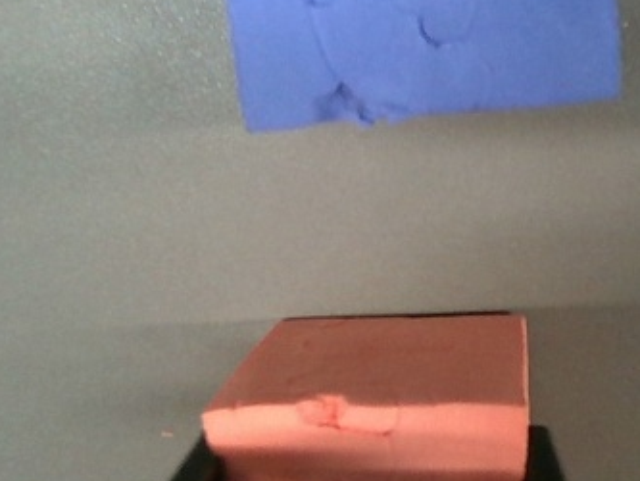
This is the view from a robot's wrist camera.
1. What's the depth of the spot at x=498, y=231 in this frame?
Somewhere near 7.0 in.
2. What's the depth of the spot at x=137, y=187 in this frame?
Somewhere near 7.6 in.
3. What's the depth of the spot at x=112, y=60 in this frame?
Somewhere near 7.3 in.
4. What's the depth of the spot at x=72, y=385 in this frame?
Somewhere near 8.3 in.
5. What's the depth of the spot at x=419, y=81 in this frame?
Somewhere near 4.6 in.
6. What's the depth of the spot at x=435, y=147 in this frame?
Somewhere near 6.9 in.
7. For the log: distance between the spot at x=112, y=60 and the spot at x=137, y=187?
1.2 in or so.
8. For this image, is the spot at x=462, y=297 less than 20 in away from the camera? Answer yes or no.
Yes
